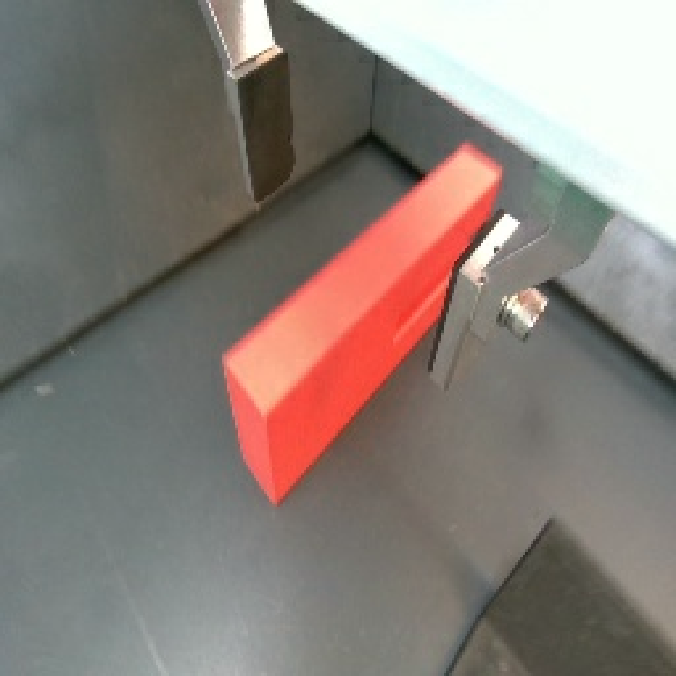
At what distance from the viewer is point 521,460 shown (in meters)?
0.202

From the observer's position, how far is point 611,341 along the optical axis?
23.7 centimetres

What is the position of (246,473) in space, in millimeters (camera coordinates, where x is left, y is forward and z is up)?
(39, 193, -48)

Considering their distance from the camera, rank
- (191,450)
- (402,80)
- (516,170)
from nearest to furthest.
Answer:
(191,450), (516,170), (402,80)

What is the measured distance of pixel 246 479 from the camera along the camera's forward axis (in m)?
0.192

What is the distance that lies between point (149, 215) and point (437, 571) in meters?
0.203

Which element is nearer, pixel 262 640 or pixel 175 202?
pixel 262 640

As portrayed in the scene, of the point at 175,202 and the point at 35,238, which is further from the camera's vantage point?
the point at 175,202

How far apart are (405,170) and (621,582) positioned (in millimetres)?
226

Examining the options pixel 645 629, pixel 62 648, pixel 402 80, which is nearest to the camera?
pixel 645 629

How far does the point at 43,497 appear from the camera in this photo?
0.600 feet

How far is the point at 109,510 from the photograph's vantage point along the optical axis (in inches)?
7.15

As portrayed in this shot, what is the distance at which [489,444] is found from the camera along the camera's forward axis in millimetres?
206

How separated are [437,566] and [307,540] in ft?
0.186

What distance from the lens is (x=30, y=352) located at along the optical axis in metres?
0.205

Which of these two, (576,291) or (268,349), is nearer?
(268,349)

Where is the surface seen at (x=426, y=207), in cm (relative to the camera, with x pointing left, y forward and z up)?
(-4.4, 18.9, 4.5)

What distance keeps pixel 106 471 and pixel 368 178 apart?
0.216 metres

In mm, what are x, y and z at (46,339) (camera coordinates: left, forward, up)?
(145, 208, 0)

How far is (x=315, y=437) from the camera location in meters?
0.181

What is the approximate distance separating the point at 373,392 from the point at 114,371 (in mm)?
136

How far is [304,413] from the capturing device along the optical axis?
0.526ft

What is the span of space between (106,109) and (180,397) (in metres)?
0.122
